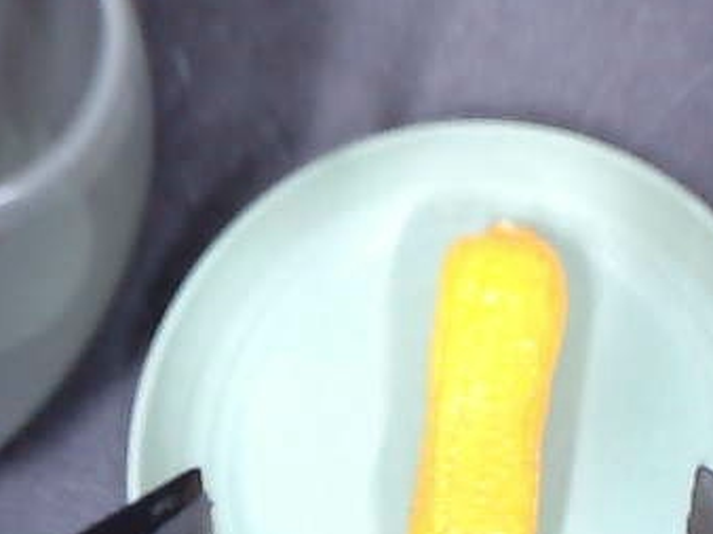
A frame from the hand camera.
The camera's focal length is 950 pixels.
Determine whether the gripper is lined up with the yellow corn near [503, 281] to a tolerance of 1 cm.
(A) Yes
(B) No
(B) No
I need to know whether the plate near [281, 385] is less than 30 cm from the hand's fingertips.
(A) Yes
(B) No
(A) Yes
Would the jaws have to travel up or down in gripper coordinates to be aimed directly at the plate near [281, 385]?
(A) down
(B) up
(A) down
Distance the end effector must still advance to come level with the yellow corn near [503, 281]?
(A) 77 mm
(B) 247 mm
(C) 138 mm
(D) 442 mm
(C) 138 mm
